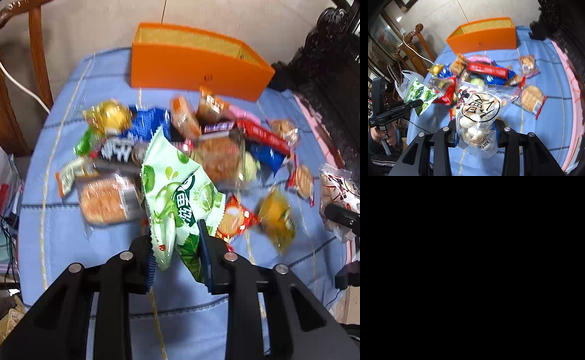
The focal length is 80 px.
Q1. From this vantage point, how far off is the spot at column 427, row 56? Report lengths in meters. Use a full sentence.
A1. The z-distance from the camera to the spot at column 427, row 56 is 0.753 meters.

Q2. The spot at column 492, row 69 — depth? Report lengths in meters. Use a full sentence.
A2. Looking through the camera, the spot at column 492, row 69 is about 0.215 meters away.

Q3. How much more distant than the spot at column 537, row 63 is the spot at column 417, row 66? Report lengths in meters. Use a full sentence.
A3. Seen from the camera, the spot at column 417, row 66 lies further off than the spot at column 537, row 63 by about 0.407 meters.

